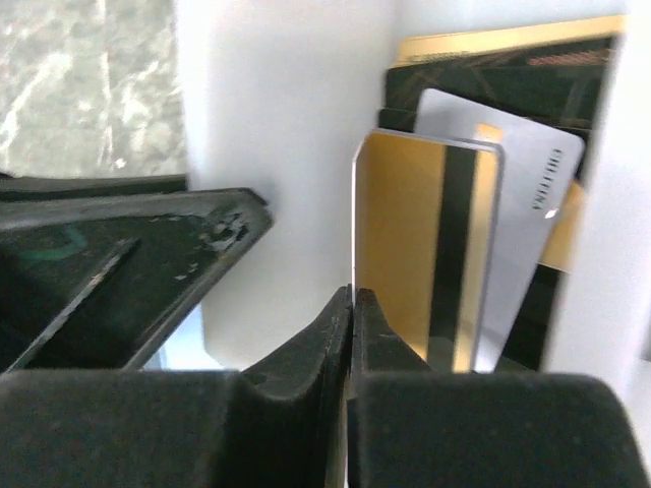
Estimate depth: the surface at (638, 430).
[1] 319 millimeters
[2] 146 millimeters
2

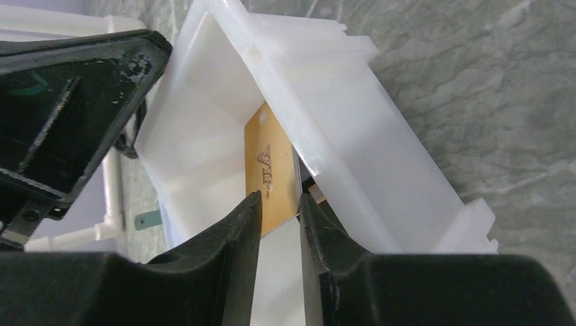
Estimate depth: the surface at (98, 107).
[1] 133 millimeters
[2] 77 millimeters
1

